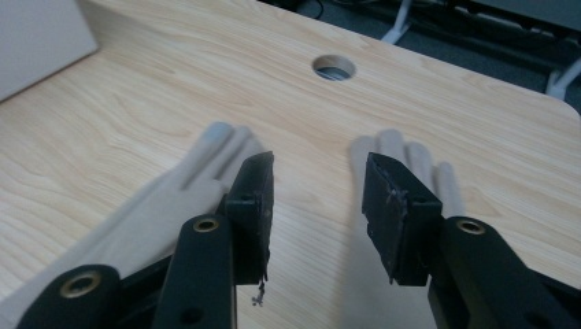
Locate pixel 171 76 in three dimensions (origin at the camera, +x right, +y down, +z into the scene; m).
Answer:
(-0.124, -0.093, 0.313)

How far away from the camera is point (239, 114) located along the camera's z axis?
0.283m

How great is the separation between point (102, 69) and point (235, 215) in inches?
12.85

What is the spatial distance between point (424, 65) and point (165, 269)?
0.366 metres

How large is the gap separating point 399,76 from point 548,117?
0.155 meters

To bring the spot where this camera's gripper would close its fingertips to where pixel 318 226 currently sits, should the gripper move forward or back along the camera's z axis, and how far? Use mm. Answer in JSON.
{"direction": "forward", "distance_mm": 104}

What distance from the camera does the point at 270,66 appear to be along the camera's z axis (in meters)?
0.332

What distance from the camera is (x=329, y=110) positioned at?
293 millimetres

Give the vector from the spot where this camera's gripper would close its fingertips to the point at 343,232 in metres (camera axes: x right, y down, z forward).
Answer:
(0.030, 0.043, 0.102)

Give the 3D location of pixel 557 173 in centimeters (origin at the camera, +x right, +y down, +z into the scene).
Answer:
(23.3, 0.8, 25.8)

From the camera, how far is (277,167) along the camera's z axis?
0.811 ft

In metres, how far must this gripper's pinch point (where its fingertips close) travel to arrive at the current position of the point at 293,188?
0.124

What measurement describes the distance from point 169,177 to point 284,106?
129mm

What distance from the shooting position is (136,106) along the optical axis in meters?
0.283

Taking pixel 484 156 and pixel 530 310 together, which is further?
pixel 484 156

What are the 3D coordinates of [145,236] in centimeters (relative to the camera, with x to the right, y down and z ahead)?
(-9.5, 4.8, 19.5)

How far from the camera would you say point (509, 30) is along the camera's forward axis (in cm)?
158.5

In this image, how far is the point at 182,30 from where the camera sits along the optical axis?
0.368 m

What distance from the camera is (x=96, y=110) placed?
0.908ft

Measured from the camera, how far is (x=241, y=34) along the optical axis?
37.0 cm

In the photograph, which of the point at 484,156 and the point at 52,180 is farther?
the point at 484,156

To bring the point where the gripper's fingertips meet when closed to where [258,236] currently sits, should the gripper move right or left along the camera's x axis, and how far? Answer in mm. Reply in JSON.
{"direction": "left", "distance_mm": 17}

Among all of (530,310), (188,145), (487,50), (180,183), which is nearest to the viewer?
(530,310)

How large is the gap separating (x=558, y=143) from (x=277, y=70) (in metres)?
0.286

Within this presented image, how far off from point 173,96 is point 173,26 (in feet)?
0.445

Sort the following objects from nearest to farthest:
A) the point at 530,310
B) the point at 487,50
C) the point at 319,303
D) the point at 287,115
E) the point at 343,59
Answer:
the point at 530,310 → the point at 319,303 → the point at 287,115 → the point at 343,59 → the point at 487,50

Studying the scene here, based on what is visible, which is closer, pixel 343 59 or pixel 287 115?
pixel 287 115
